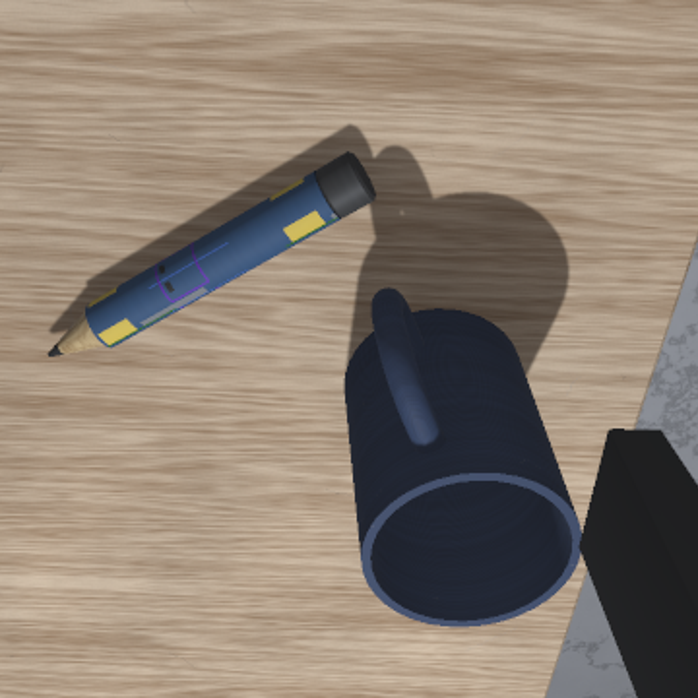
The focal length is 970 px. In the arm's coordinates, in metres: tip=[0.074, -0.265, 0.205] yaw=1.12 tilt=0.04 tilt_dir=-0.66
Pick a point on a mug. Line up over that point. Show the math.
Mug: pixel (477, 435)
Spot straight below the gripper: (266, 73)
Error right in the picture ≈ 0.066 m
Error up in the picture ≈ -0.086 m
Picture right, in the arm's axes = (cos(yaw), sin(yaw)) = (cos(1.12), sin(1.12)) = (0.436, 0.900)
Picture up, in the arm's axes = (-sin(yaw), cos(yaw)) = (-0.900, 0.436)
Move = error right · picture right + error up · picture up = 0.066 · (0.436, 0.900) + (-0.086) · (-0.900, 0.436) = (0.106, 0.022) m
New position = tip + move = (0.074, -0.265) + (0.106, 0.022) = (0.180, -0.243) m
Distance to move = √(0.106² + 0.022²) = 0.108 m
Lined up to begin with (within 0.02 m)? 0.108 ≥ 0.02, so no
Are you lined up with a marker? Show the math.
Marker: pixel (222, 254)
Spot straight below the gripper: (266, 73)
Error right in the picture ≈ -0.013 m
Error up in the picture ≈ -0.055 m
Picture right, in the arm's axes = (cos(yaw), sin(yaw)) = (cos(1.12), sin(1.12)) = (0.436, 0.900)
Picture up, in the arm's axes = (-sin(yaw), cos(yaw)) = (-0.900, 0.436)
Move = error right · picture right + error up · picture up = -0.013 · (0.436, 0.900) + (-0.055) · (-0.900, 0.436) = (0.044, -0.036) m
New position = tip + move = (0.074, -0.265) + (0.044, -0.036) = (0.118, -0.301) m
Distance to move = √(0.044² + (-0.036)²) = 0.057 m
Lined up (within 0.02 m)? 0.057 ≥ 0.02, so no
